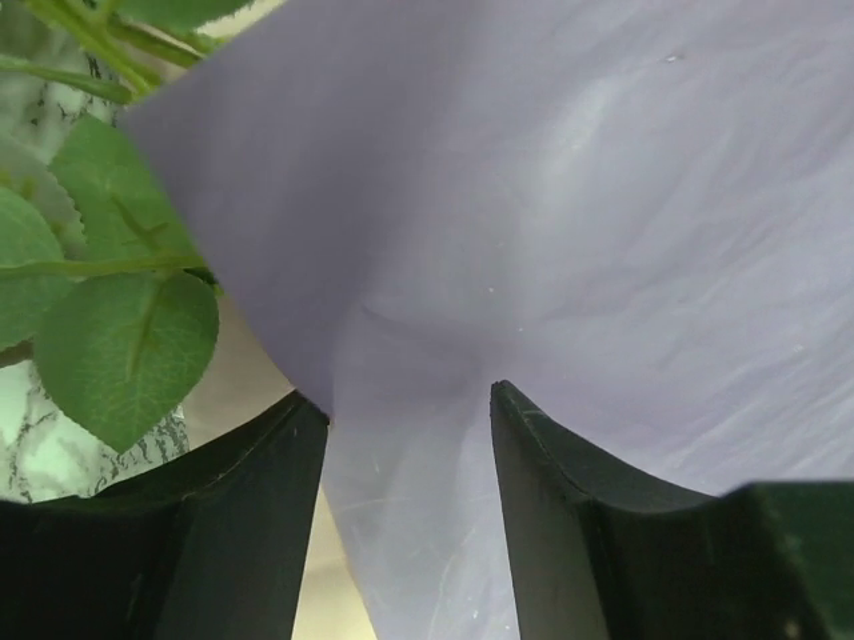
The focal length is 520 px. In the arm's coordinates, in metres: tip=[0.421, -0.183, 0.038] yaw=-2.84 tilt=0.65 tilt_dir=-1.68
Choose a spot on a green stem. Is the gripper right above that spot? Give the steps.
Green stem: at (158, 263)
Where the gripper would land: (396, 375)
Offset right in the picture ≈ -0.053 m
Offset up in the picture ≈ 0.045 m
Picture right, in the arm's axes = (cos(yaw), sin(yaw)) = (cos(-2.84), sin(-2.84)) = (-0.955, -0.297)
Picture up, in the arm's axes = (-sin(yaw), cos(yaw)) = (0.297, -0.955)
Move = offset right · picture right + offset up · picture up = -0.053 · (-0.955, -0.297) + 0.045 · (0.297, -0.955) = (0.064, -0.027) m
New position = tip + move = (0.421, -0.183) + (0.064, -0.027) = (0.485, -0.210) m
Distance to move = √(0.064² + (-0.027)²) = 0.069 m
Lined up (within 0.02 m)? 0.069 ≥ 0.02, so no
